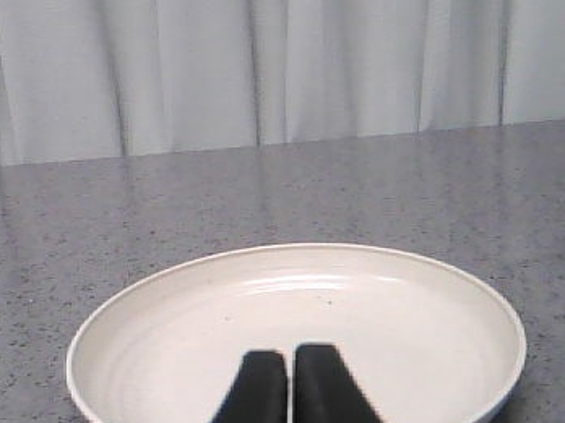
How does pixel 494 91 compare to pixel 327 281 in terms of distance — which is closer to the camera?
pixel 327 281

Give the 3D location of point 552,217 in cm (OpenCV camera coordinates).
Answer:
(18.0, 0.5, 53.8)

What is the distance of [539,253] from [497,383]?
0.606ft

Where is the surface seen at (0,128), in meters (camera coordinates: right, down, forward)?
(-0.263, -0.077, 0.756)

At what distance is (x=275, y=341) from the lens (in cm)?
39.0

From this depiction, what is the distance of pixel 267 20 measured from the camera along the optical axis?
75.2 cm

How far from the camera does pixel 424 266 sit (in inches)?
16.38

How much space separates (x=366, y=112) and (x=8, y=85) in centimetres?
33.3

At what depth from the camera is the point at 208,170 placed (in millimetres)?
704

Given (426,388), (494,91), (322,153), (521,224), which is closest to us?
(426,388)

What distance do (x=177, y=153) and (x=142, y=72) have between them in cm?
8.3

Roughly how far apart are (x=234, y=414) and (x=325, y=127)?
692 mm

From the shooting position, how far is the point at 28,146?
29.75 inches

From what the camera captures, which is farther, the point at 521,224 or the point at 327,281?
the point at 521,224

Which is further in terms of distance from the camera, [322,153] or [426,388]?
[322,153]

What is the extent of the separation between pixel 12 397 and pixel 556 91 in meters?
0.60

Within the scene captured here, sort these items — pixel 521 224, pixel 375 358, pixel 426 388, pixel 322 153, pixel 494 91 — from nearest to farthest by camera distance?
pixel 426 388
pixel 375 358
pixel 521 224
pixel 322 153
pixel 494 91

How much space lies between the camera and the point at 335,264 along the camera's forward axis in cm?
44.0

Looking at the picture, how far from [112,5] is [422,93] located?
303mm

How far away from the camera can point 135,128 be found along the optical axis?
771 mm

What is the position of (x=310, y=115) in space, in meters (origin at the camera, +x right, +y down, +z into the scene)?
(0.027, -0.092, 0.771)

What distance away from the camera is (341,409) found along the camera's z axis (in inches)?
3.78

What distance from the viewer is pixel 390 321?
398 mm
